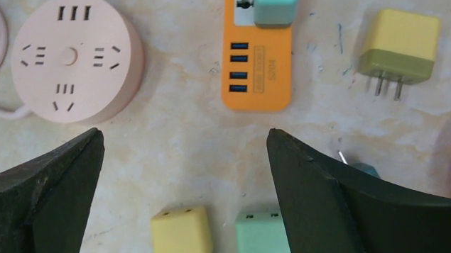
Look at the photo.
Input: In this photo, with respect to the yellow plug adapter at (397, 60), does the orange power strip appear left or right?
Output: Left.
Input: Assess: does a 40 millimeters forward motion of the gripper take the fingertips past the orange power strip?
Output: No.
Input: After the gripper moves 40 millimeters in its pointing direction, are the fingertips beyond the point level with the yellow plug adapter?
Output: No.
